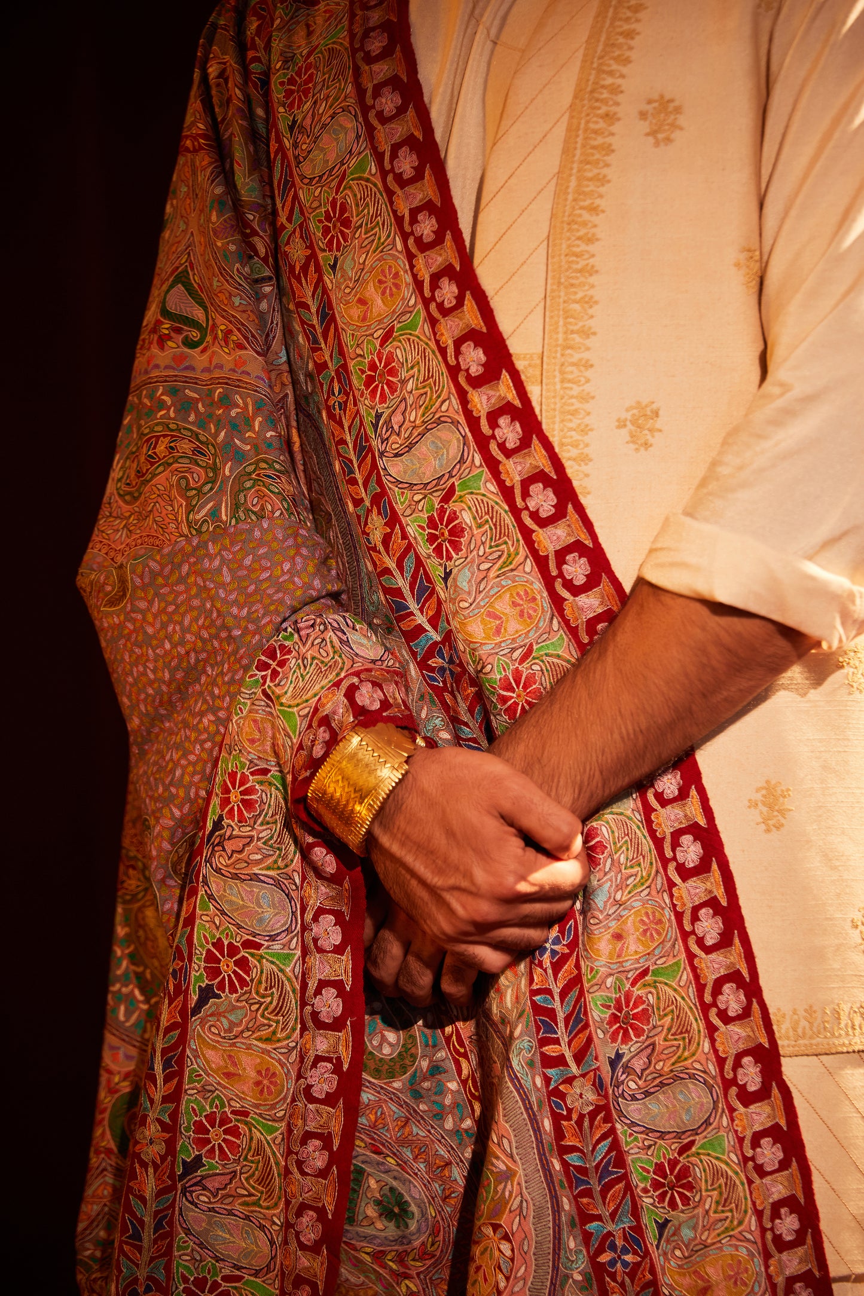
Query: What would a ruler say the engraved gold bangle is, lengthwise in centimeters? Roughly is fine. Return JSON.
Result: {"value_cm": 6}
